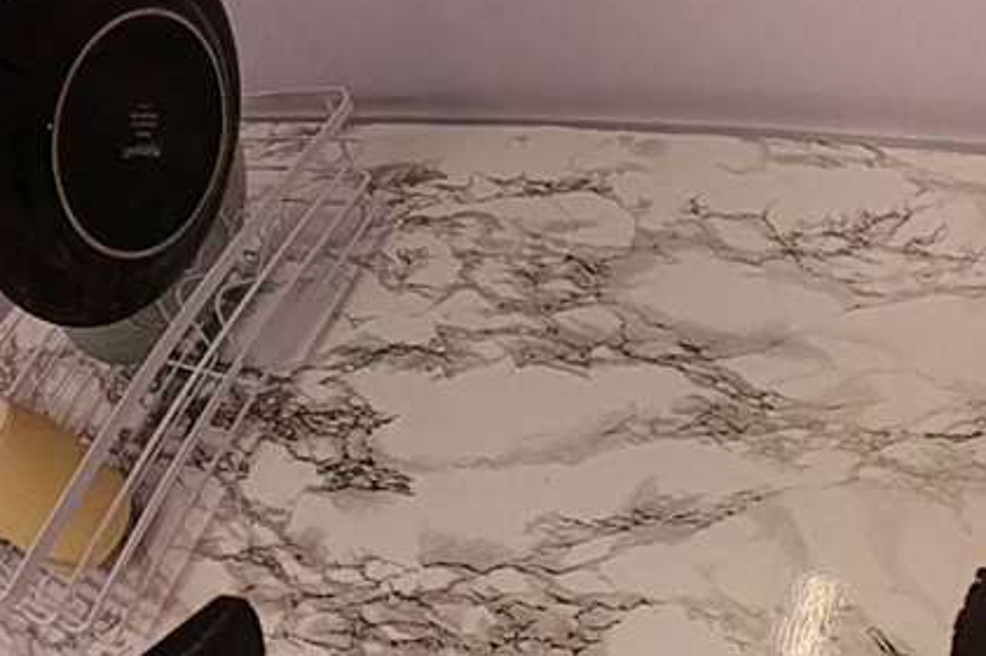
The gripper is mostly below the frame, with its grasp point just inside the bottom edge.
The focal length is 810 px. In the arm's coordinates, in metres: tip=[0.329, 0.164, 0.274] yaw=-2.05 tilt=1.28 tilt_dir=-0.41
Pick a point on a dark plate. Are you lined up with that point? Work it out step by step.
Dark plate: pixel (92, 158)
Where the gripper would land, going straight down: below the image
Error right in the image ≈ -0.266 m
Error up in the image ≈ 0.249 m
Image right, in the arm's axes = (cos(yaw), sin(yaw)) = (cos(-2.05), sin(-2.05)) = (-0.461, -0.887)
Image up, in the arm's axes = (-sin(yaw), cos(yaw)) = (0.887, -0.461)
Move = error right × image right + error up × image up = -0.266 × (-0.461, -0.887) + 0.249 × (0.887, -0.461) = (0.343, 0.121) m
Goal = tip + move = (0.329, 0.164) + (0.343, 0.121) = (0.672, 0.285) m
Length of the move = √(0.343² + 0.121²) = 0.364 m
Lined up (within 0.02 m)? 0.364 ≥ 0.02, so no
